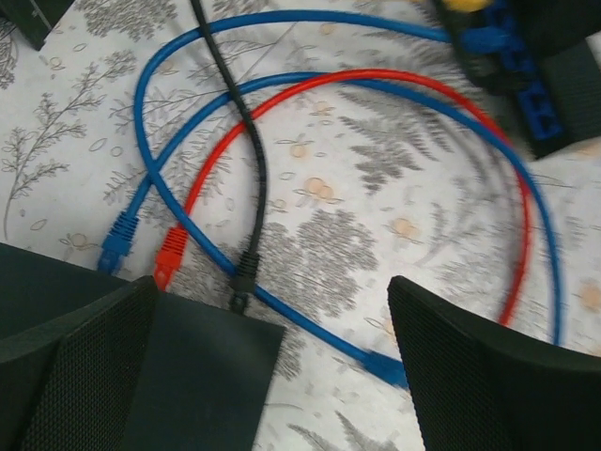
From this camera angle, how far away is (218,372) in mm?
197

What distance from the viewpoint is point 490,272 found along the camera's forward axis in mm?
260

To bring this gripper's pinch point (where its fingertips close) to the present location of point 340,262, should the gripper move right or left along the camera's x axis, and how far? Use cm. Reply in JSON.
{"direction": "right", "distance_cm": 3.3}

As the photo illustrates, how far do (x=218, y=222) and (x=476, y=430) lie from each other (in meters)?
0.177

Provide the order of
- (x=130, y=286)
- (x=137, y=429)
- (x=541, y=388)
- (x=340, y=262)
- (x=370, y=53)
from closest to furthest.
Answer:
(x=541, y=388) < (x=130, y=286) < (x=137, y=429) < (x=340, y=262) < (x=370, y=53)

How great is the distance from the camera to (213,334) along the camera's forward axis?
0.199 m

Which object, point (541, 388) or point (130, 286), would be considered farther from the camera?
point (130, 286)

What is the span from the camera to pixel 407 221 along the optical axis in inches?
10.07

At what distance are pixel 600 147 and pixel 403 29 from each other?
16.3 centimetres

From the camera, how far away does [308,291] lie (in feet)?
0.777

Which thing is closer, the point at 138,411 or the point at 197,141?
the point at 138,411

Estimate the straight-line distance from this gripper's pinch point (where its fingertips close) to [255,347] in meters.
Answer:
0.068

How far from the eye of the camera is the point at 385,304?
0.799 feet

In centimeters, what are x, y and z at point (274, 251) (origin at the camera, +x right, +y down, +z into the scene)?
(-1.6, 1.5, 23.7)

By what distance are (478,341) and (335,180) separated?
0.174 metres

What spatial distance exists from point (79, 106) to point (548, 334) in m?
0.320

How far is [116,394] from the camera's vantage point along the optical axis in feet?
0.354

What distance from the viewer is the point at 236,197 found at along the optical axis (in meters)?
0.239

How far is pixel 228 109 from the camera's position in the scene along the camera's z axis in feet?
0.812

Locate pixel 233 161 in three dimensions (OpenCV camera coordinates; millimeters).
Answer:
(-41, -39, 242)

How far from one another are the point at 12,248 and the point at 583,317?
33.5 centimetres

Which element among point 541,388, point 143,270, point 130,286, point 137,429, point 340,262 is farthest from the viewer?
point 340,262

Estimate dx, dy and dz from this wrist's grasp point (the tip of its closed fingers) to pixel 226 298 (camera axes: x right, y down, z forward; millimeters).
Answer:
(-32, 21, 79)

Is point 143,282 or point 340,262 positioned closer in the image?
point 143,282

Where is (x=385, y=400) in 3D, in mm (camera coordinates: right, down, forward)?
(49, 101, 234)

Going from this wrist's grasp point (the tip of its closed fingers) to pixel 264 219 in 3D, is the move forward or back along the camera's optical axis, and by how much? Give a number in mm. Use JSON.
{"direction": "forward", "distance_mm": 81}

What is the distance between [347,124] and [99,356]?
0.206 meters
